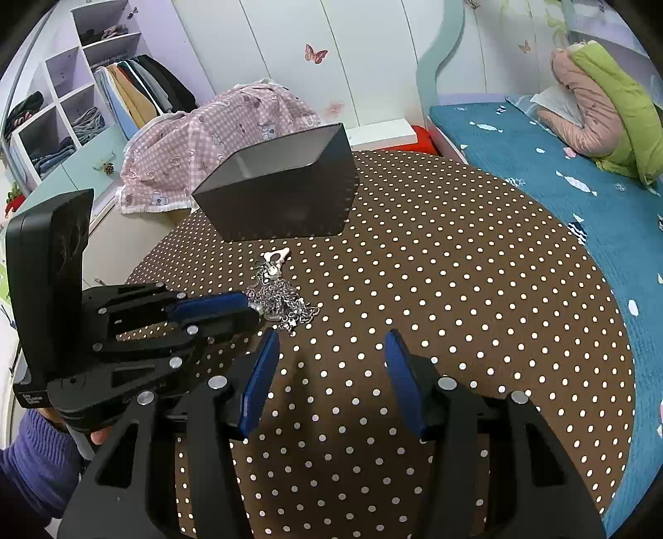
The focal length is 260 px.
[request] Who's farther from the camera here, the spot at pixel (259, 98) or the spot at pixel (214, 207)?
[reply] spot at pixel (259, 98)
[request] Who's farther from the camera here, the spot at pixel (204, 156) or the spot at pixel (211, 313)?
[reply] spot at pixel (204, 156)
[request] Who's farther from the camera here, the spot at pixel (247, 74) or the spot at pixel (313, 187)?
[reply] spot at pixel (247, 74)
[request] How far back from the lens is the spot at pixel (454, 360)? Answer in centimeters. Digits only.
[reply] 12.1
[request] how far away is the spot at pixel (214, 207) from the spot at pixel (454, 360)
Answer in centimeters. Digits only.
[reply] 23.8
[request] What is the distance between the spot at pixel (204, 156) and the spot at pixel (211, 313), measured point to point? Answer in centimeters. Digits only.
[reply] 72.9
